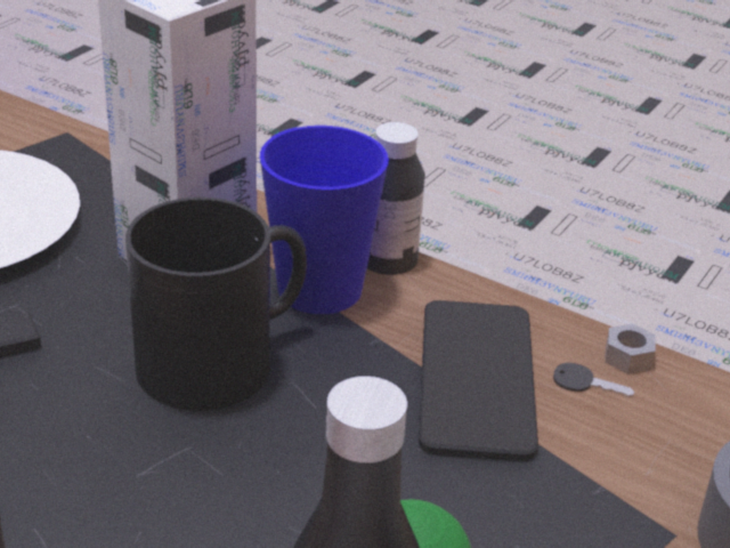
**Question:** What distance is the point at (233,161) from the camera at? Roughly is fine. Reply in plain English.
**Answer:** I'd estimate 898 mm.

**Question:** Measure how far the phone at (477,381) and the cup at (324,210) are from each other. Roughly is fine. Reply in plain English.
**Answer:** 153 mm or so.

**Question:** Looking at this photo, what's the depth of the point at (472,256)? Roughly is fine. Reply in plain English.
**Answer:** The depth is 2223 mm.

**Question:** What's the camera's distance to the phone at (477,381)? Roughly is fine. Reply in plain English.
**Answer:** It's roughly 839 mm from the lens.

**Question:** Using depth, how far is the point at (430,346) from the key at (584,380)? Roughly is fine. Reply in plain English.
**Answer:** About 108 mm apart.

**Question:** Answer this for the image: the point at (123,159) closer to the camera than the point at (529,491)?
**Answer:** Nope.

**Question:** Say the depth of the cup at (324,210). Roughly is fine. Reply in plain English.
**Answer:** Close to 843 mm.

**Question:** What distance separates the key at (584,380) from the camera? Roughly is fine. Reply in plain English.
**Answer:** Approximately 853 mm.

